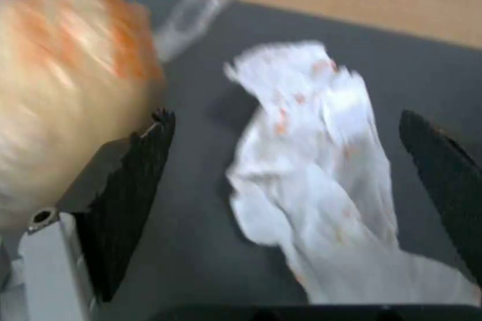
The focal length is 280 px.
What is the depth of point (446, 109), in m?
0.17
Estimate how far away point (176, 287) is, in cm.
10.9
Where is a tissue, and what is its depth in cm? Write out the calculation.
Position in the image: (309, 174)
Opposite edges: (250, 240), (388, 163)
Span in pixels = √((388 - 250)² + (240 - 163)²) = 158 px
Physical span ≈ 6.5 cm
Distance from the camera = focal length × physical span / span in pixels = 280 × 6.5 / 158 = 11.5 cm
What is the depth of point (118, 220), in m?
0.08
